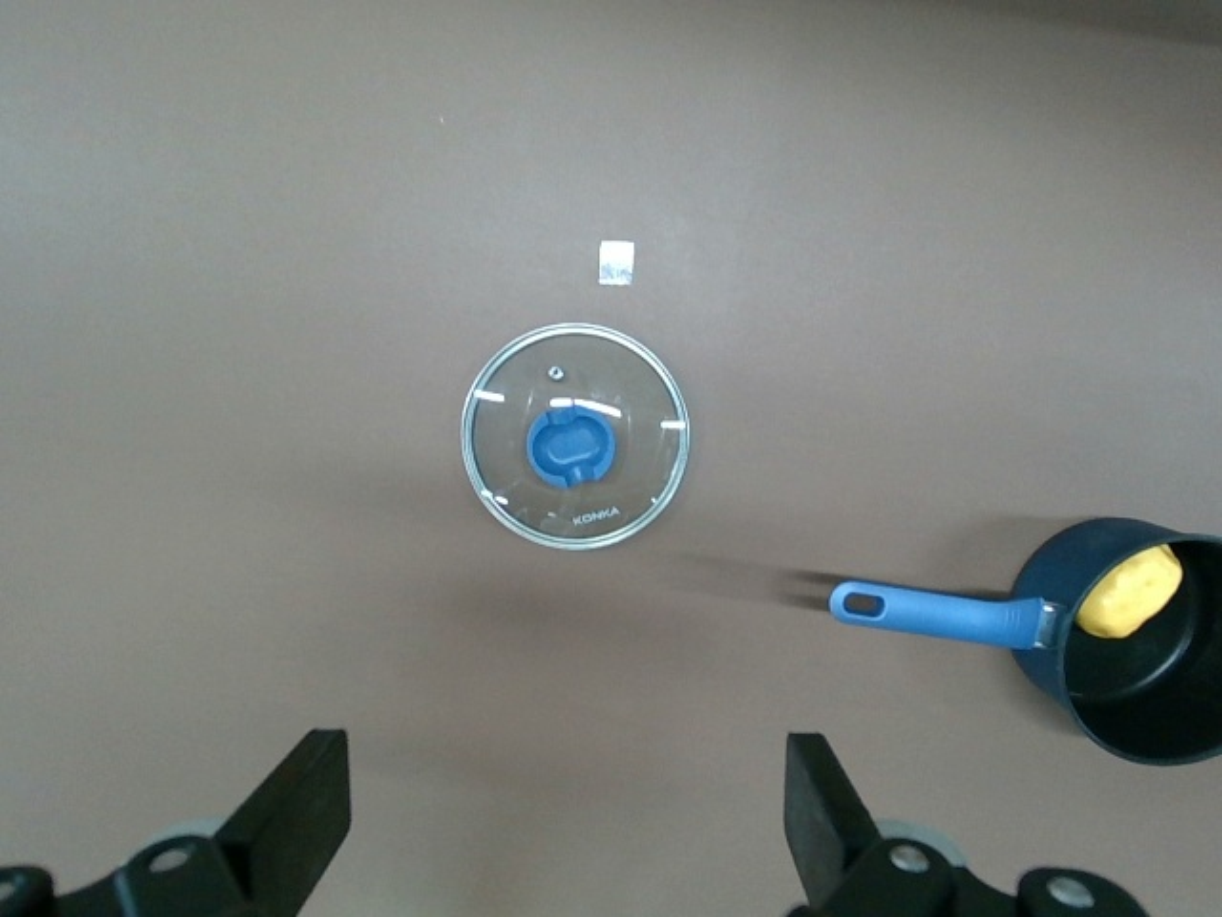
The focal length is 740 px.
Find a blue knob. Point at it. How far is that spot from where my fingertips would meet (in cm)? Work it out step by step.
Where the fingertips would meet: at (570, 746), depth ~ 16.4 cm
Blue knob: at (569, 440), depth ~ 52.2 cm
Forward = object depth - fingertip depth = 52.2 - 16.4 = 35.8 cm
Right of the fingertips ~ -2.3 cm
Down from the fingertips ~ -8.1 cm
Total distance = sqrt(forward**2 + right**2 + down**2) = sqrt(35.8**2 + (-2.3)**2 + (-8.1)**2) = 36.8 cm
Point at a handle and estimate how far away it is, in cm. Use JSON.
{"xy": [1020, 621], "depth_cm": 50.2}
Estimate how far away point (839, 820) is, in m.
0.12
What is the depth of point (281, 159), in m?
0.53
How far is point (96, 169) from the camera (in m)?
0.53
